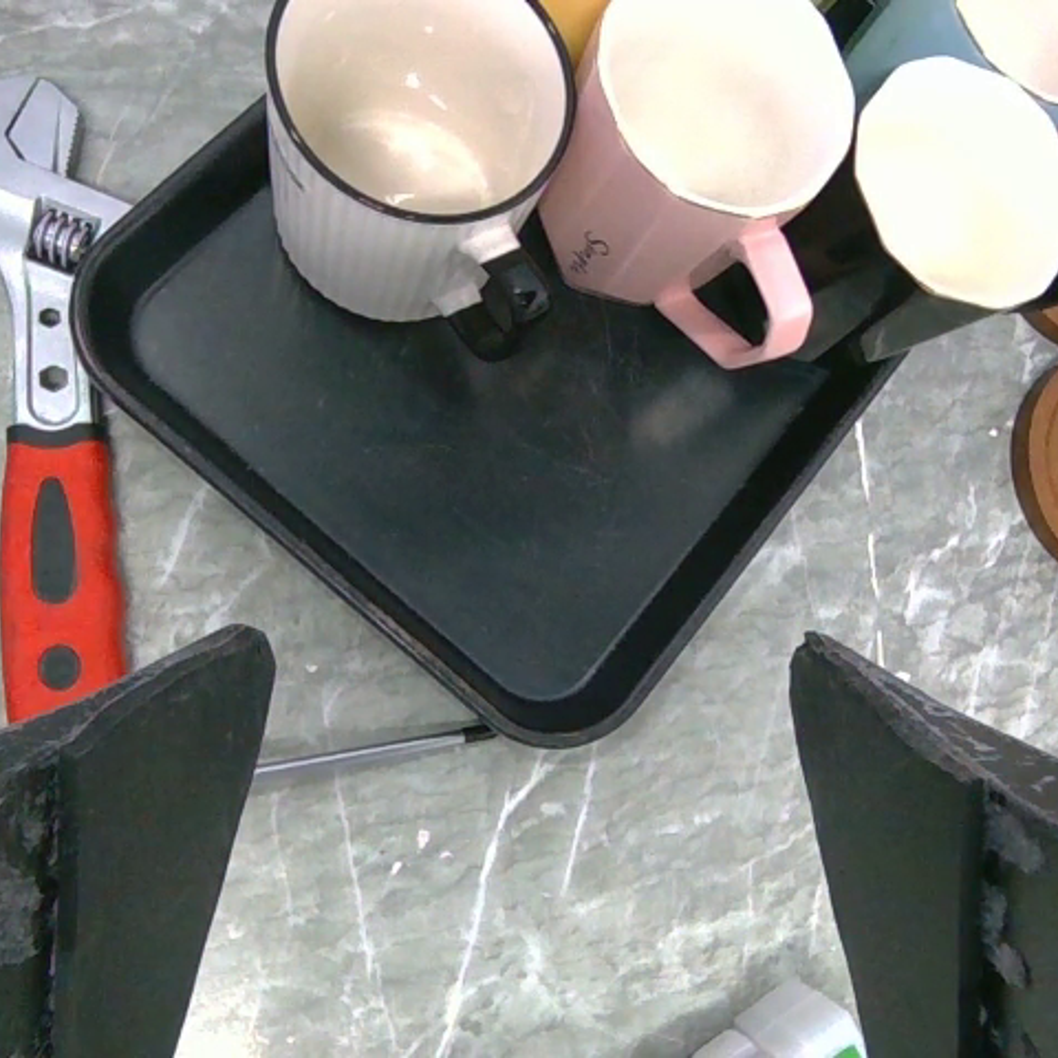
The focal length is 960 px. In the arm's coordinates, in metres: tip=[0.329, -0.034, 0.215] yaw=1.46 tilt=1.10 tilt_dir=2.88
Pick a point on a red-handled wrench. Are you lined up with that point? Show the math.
Red-handled wrench: at (54, 508)
Where the gripper would land if lowered straight down: (390, 683)
Gap right in the picture ~ -0.113 m
Gap up in the picture ~ 0.053 m
Picture right, in the arm's axes = (cos(yaw), sin(yaw)) = (cos(1.46), sin(1.46)) = (0.111, 0.994)
Picture up, in the arm's axes = (-sin(yaw), cos(yaw)) = (-0.994, 0.111)
Move = gap right * picture right + gap up * picture up = -0.113 * (0.111, 0.994) + 0.053 * (-0.994, 0.111) = (-0.065, -0.106) m
Target = tip + move = (0.329, -0.034) + (-0.065, -0.106) = (0.264, -0.140) m
Distance to move = sqrt((-0.065)**2 + (-0.106)**2) = 0.124 m
Lined up (within 0.02 m)? 0.124 >= 0.02, so no
